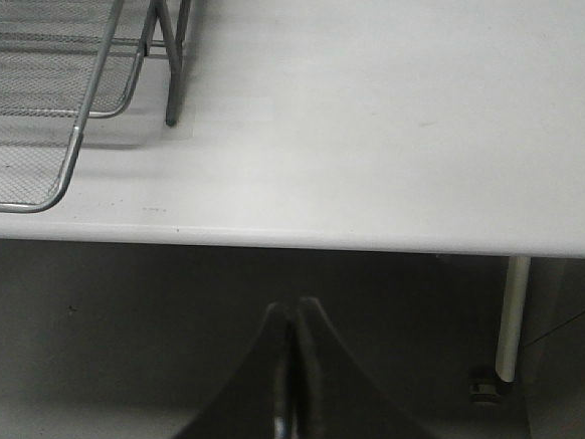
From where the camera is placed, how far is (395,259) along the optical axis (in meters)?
1.079

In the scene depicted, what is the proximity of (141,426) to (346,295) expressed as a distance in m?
0.527

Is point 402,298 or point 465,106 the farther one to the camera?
point 402,298

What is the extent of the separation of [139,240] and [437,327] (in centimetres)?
86.3

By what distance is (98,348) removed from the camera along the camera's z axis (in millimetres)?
1145

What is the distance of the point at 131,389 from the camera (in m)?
1.108

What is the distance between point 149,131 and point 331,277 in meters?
0.721

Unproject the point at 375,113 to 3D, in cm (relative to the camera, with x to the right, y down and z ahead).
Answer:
(8.1, -10.4, 48.3)

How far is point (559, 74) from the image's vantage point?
50.5 cm

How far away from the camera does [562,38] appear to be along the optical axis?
52.9 centimetres

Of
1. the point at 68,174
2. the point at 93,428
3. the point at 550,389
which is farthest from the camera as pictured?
the point at 93,428

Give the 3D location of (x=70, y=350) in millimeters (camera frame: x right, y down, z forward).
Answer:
(-506, 298, 1145)

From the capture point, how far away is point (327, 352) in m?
0.088

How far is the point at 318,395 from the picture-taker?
7.5cm

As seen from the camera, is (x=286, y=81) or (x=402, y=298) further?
(x=402, y=298)

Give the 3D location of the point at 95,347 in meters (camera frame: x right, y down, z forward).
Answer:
(-0.450, 0.291, 1.146)

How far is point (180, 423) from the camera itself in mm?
1076

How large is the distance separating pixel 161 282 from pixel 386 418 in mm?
1185

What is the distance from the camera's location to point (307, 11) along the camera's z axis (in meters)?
0.550

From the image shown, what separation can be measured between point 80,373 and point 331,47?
0.950 m

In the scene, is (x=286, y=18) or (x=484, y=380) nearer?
(x=286, y=18)

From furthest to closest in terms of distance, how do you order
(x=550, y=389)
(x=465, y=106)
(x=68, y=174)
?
(x=550, y=389) → (x=465, y=106) → (x=68, y=174)

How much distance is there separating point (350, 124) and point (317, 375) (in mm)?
416
